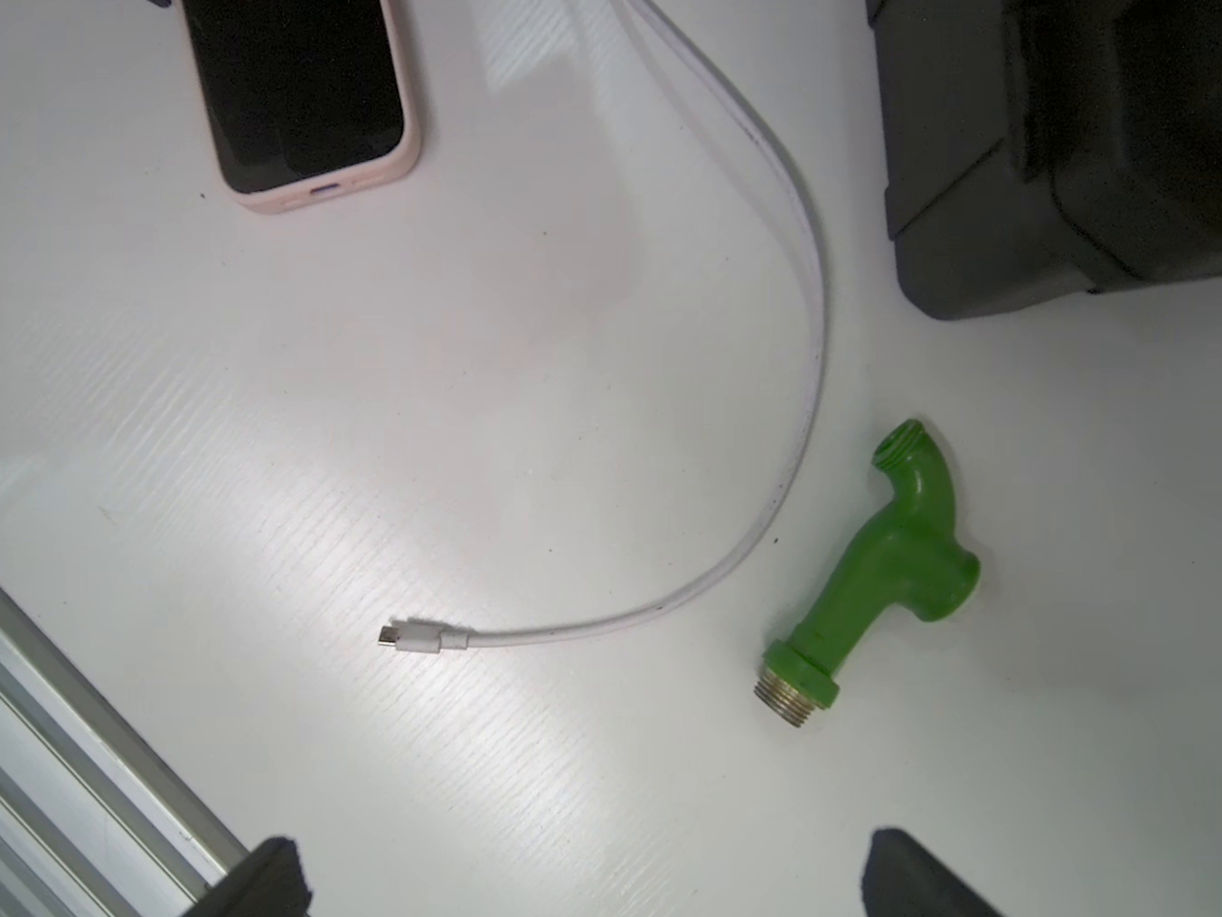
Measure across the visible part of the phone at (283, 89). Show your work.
Actual span ≈ 7.5 cm
Edges: (205, 107), (406, 61)
Span in pixels = sqrt((406 - 205)^2 + (107 - 61)^2) = 206 px
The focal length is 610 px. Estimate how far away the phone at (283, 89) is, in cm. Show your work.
Depth = focal length * actual span / span in pixels = 610 * 7.5 / 206 = 22.2 cm
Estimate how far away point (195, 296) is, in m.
0.233
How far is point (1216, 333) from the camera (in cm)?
21.9
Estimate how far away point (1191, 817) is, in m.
0.230
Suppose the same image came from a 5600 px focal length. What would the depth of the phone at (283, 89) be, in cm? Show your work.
Depth = focal length * actual span / span in pixels = 5600 * 7.5 / 206 = 203.9 cm
